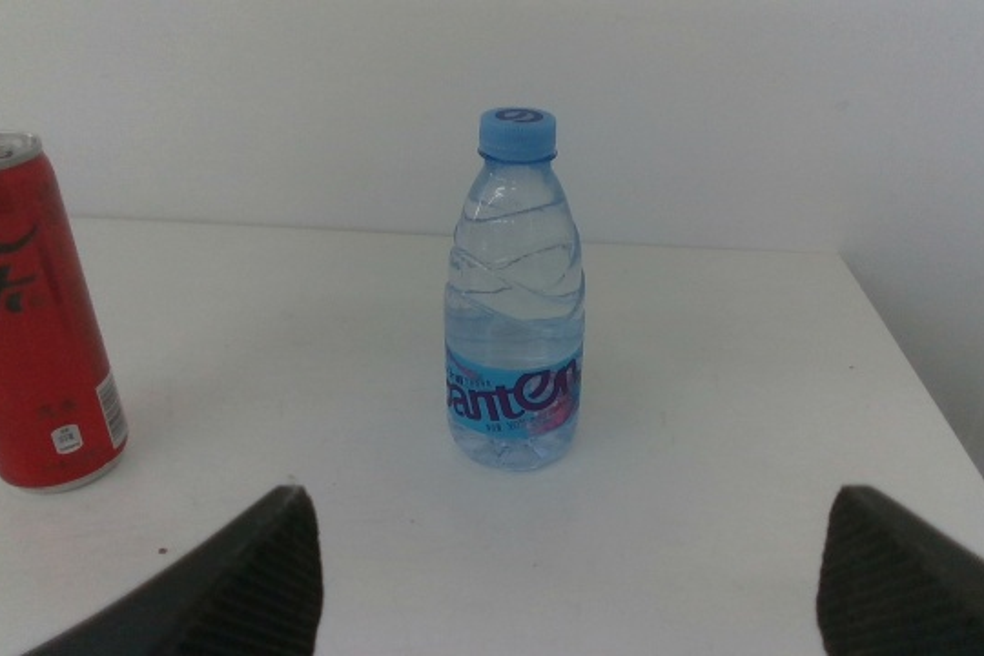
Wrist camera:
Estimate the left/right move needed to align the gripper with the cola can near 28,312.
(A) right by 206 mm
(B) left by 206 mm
B
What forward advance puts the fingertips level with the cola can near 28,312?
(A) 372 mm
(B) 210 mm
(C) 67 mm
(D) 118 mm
B
